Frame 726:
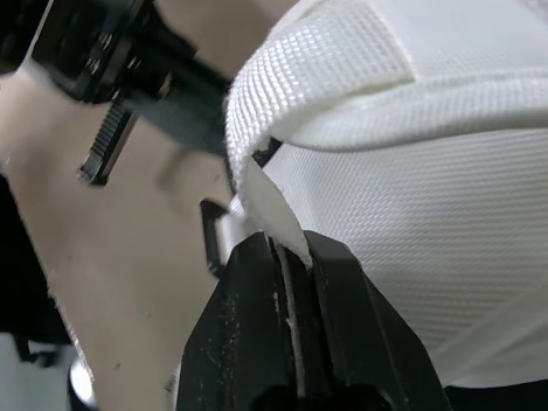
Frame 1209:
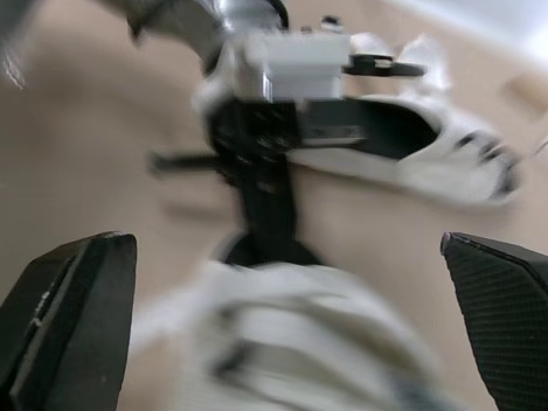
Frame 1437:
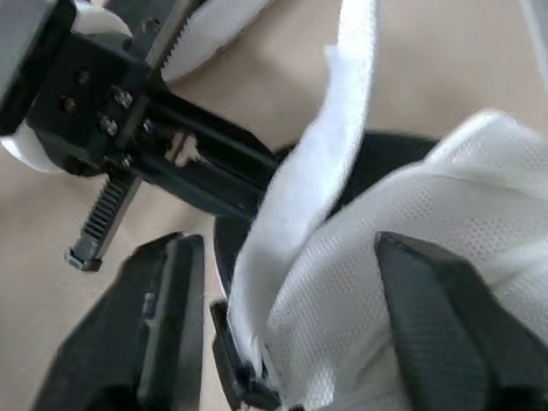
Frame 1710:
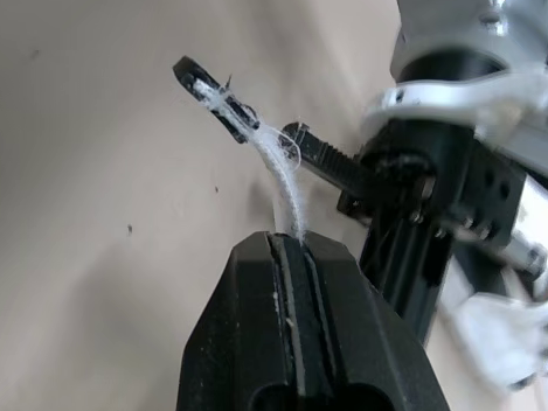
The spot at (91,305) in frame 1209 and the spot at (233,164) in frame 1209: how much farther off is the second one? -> Roughly 20.4 cm.
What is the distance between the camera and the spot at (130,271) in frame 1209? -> Roughly 9.7 cm.
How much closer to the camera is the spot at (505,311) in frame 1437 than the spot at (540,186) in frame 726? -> 2.0 cm.
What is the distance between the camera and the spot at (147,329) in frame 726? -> Roughly 24.1 cm.
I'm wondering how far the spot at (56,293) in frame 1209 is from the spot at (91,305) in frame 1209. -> Roughly 0.7 cm.
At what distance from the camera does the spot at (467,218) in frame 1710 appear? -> Roughly 16.2 cm.
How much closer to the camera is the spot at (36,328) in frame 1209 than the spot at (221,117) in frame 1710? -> 3.0 cm.
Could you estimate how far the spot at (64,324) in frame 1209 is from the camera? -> Roughly 6.3 cm.
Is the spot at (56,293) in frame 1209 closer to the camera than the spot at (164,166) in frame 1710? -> Yes.
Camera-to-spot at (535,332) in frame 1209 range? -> Roughly 7.4 cm.
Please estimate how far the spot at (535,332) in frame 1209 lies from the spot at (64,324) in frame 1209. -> Roughly 7.2 cm.
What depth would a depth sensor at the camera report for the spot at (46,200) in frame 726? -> Roughly 31.7 cm.
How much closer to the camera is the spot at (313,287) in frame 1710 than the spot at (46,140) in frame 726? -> 26.6 cm.
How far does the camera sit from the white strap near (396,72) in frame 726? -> Roughly 7.0 cm.
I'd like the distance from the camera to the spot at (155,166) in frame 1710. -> Roughly 17.2 cm.
